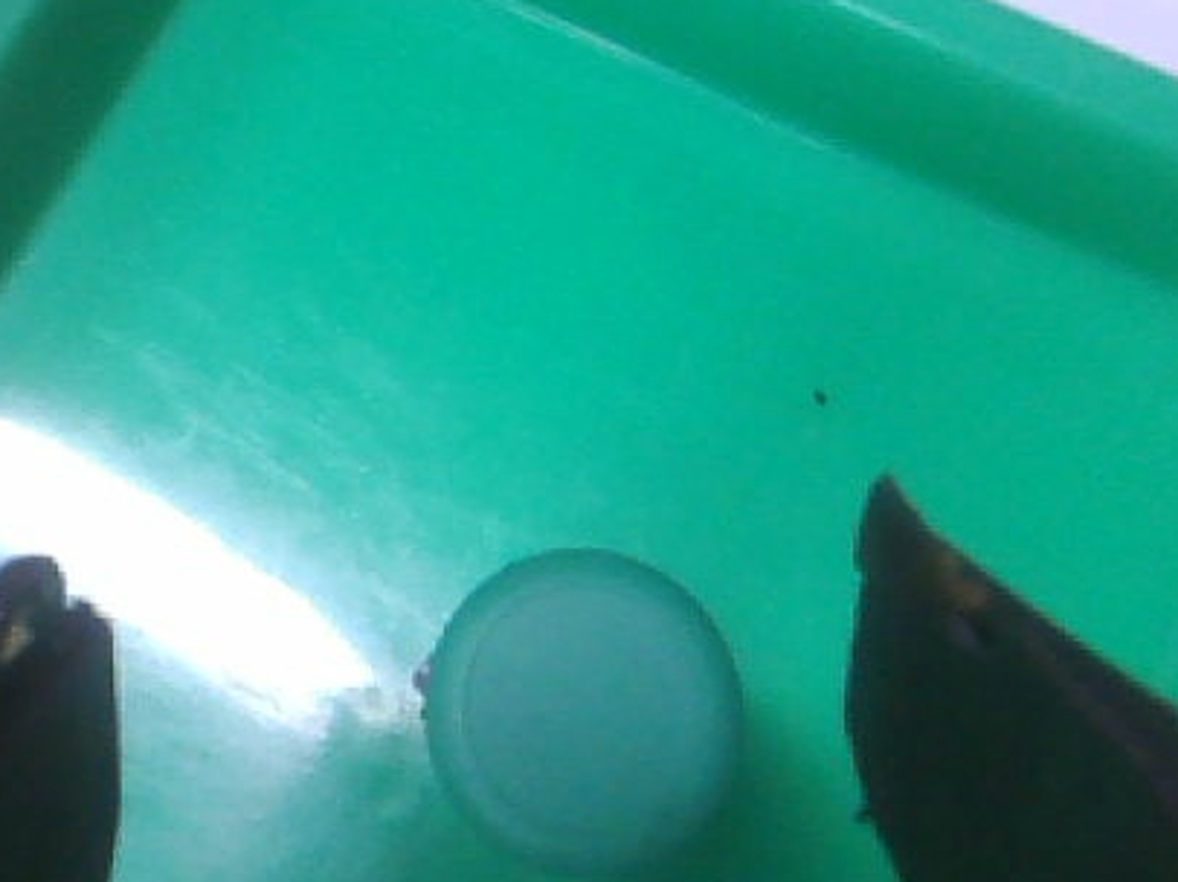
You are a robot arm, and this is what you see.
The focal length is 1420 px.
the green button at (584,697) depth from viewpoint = 17 cm
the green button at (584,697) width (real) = 4 cm
